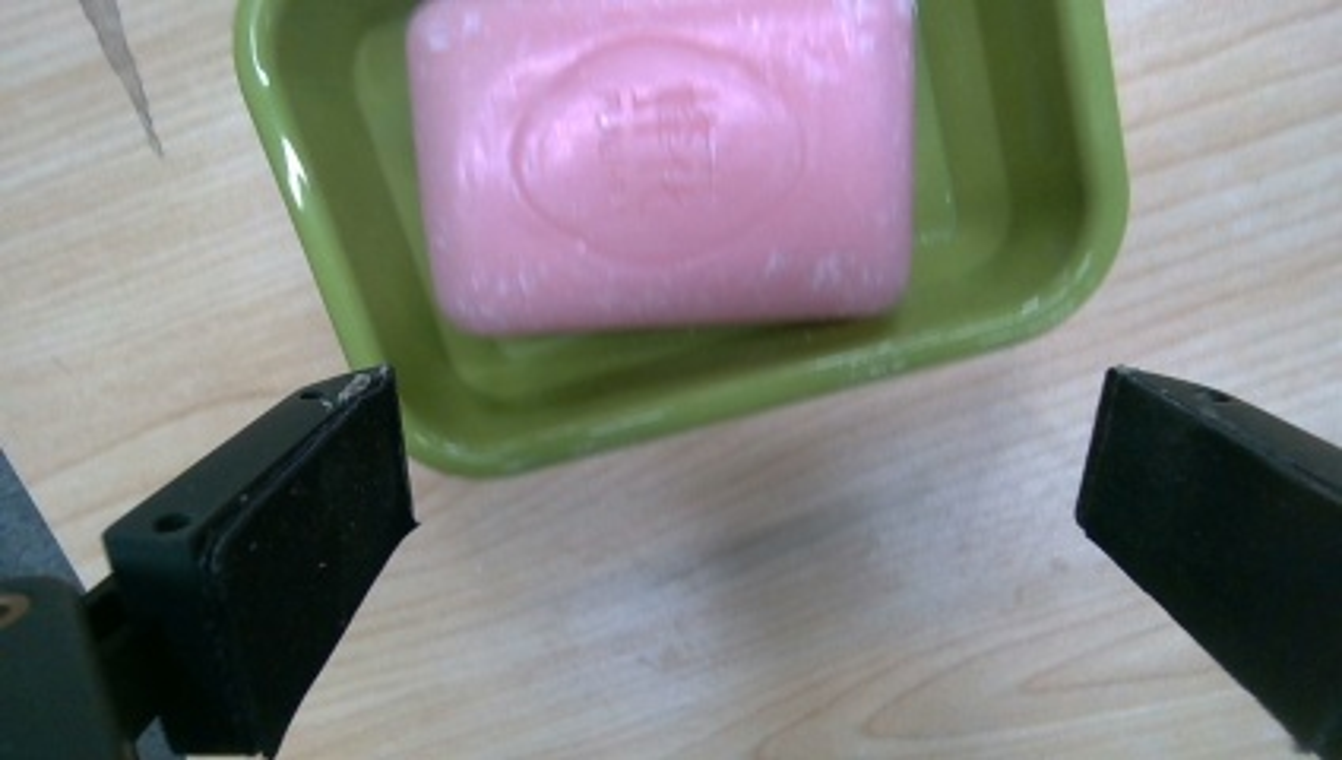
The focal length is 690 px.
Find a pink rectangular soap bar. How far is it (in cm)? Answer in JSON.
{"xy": [666, 156], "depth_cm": 10.0}
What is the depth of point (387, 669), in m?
0.173
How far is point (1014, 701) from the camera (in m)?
0.166
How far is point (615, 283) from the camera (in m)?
0.105
